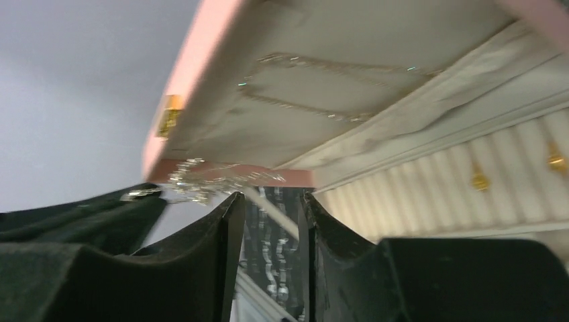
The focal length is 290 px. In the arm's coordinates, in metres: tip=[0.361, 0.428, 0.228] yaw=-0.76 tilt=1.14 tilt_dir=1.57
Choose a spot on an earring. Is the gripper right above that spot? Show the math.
Earring: pixel (480, 181)
Going straight down, the gripper lands at: (421, 170)
Offset right in the picture ~ 0.042 m
Offset up in the picture ~ -0.001 m
Picture right, in the arm's axes = (cos(yaw), sin(yaw)) = (cos(-0.76), sin(-0.76)) = (0.725, -0.689)
Picture up, in the arm's axes = (-sin(yaw), cos(yaw)) = (0.689, 0.725)
Move = offset right * picture right + offset up * picture up = 0.042 * (0.725, -0.689) + (-0.001) * (0.689, 0.725) = (0.030, -0.030) m
Target = tip + move = (0.361, 0.428) + (0.030, -0.030) = (0.391, 0.398) m
Distance to move = sqrt(0.030**2 + (-0.030)**2) = 0.042 m
Lined up (within 0.02 m)? 0.042 >= 0.02, so no
